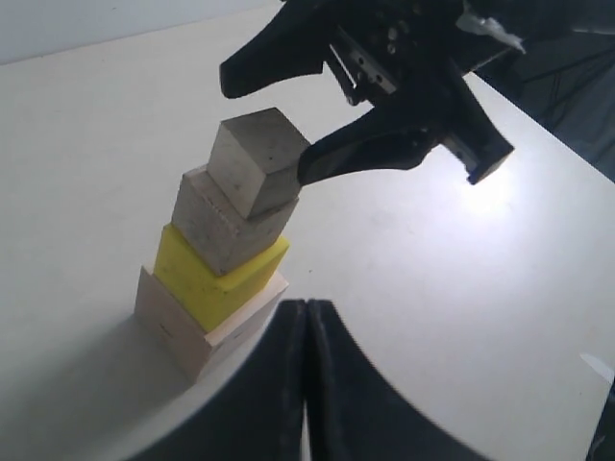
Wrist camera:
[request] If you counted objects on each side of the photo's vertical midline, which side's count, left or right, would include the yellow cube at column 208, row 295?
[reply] left
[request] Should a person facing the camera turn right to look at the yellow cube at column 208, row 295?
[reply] yes
